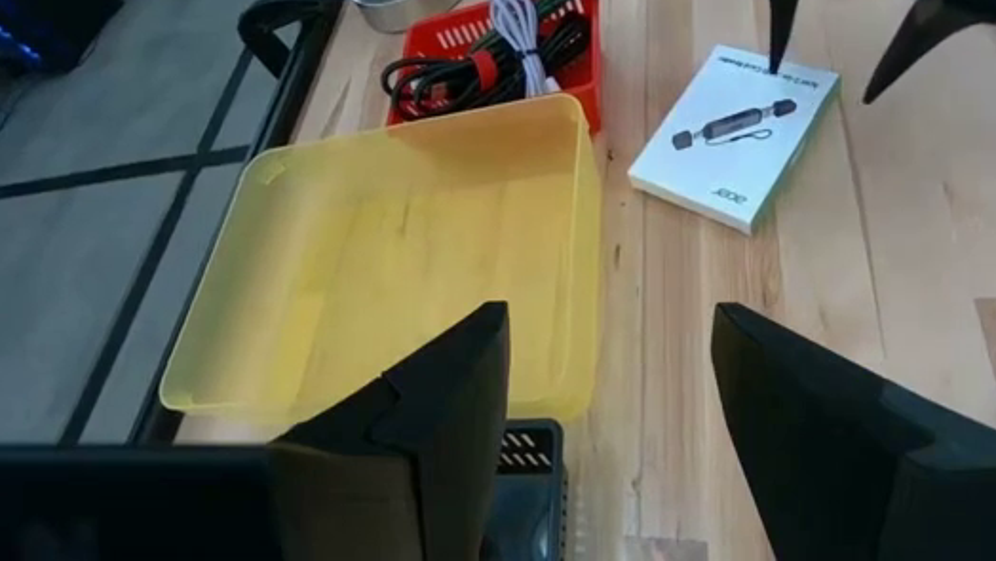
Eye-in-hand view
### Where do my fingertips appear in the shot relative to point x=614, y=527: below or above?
Above.

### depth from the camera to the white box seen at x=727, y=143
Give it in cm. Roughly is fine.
37 cm.

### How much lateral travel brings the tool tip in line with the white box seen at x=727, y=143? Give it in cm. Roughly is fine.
Right 9 cm.

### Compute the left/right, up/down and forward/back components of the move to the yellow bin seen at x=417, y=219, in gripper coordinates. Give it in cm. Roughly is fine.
Left 11 cm; down 9 cm; forward 33 cm.

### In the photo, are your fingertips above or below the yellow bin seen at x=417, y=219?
Below.

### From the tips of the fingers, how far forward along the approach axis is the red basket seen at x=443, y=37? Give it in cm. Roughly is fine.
41 cm.

